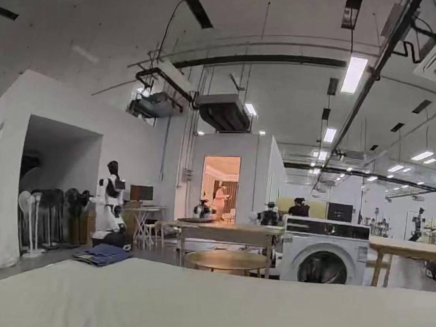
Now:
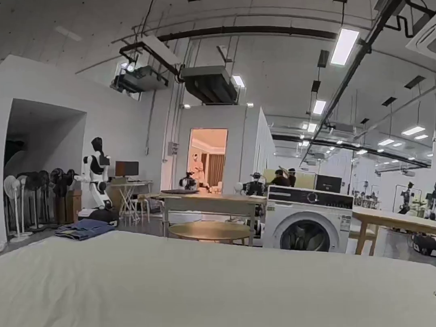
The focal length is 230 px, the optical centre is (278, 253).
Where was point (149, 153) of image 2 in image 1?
[163, 179]
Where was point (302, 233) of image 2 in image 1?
[318, 264]
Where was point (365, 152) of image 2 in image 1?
[375, 179]
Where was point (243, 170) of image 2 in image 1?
[256, 198]
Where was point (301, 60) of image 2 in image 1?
[311, 89]
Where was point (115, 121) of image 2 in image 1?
[131, 145]
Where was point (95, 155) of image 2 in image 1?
[111, 178]
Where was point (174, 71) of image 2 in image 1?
[189, 98]
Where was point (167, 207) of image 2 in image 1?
[183, 235]
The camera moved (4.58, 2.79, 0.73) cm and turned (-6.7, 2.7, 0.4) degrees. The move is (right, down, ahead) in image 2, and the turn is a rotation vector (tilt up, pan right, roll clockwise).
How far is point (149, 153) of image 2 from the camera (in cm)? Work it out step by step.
In image 1: (163, 179)
Lens distortion: too large to triangulate
Depth by eye: about 515.2 cm
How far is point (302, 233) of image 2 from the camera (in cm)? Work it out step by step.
In image 1: (318, 264)
Lens distortion: small
Corrected for the turn = (318, 264) rotated by (6.7, -2.7, -0.4) degrees = (307, 237)
Shift in x = 307 - 302 = 5 px, too small to triangulate
Depth by eye: about 158.0 cm
